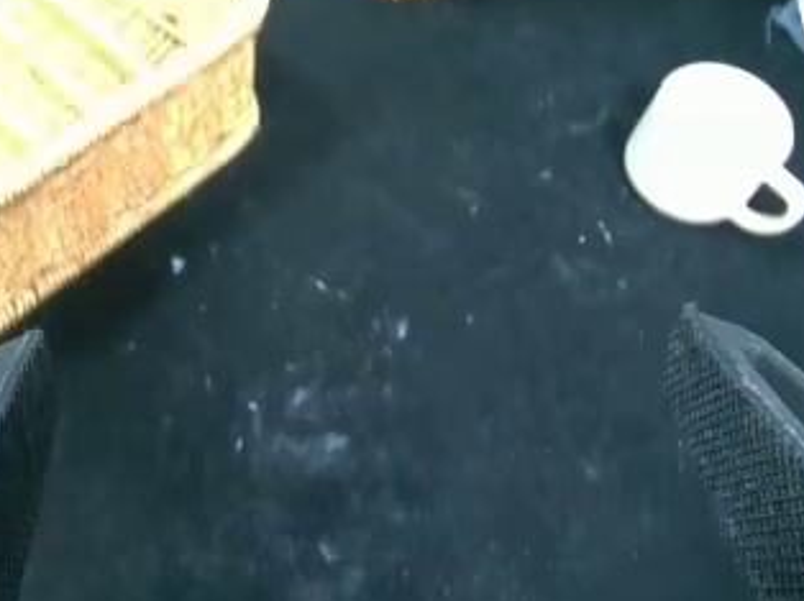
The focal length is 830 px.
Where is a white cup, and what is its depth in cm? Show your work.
Pixel: (710, 141)
Opposite edges: (709, 223), (734, 67)
Apparent size = sqrt((734 - 709)^2 + (223 - 67)^2) = 158 px
Physical size ≈ 6.4 cm
Depth = focal length * physical size / apparent size = 830 * 6.4 / 158 = 33.6 cm
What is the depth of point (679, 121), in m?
0.328
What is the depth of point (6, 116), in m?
0.343
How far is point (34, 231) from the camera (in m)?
0.285
